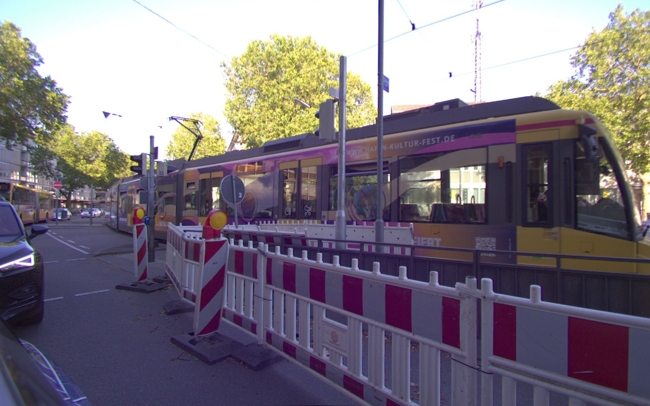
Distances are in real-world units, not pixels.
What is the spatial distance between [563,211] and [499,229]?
3.76 ft

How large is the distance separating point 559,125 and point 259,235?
5001 millimetres

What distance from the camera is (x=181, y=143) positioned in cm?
5853

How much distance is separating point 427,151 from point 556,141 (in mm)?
1910

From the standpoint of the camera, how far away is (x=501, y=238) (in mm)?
5374

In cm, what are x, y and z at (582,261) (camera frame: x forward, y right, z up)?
(491, 381, -85)

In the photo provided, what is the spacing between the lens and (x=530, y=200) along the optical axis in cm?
521

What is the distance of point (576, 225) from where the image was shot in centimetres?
500

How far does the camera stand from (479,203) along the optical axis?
5.61 m

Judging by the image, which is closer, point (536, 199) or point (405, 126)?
point (536, 199)

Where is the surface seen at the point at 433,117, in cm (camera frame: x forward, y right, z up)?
(634, 212, 154)

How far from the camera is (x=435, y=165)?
19.7 feet

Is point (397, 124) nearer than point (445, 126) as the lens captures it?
No

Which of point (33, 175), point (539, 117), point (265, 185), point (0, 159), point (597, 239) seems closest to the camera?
point (597, 239)

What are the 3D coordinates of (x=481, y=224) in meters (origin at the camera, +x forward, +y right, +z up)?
(5.58, 2.66, -0.36)

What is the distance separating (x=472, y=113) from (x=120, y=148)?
263 ft

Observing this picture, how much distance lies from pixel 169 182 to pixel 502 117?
1183 centimetres

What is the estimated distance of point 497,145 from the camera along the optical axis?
18.0 feet

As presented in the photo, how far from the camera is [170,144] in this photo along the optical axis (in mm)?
63466

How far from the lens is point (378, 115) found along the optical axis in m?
4.46

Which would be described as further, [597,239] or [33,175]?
[33,175]

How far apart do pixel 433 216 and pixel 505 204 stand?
1.43m

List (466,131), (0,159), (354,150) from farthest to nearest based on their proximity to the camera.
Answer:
(0,159), (354,150), (466,131)
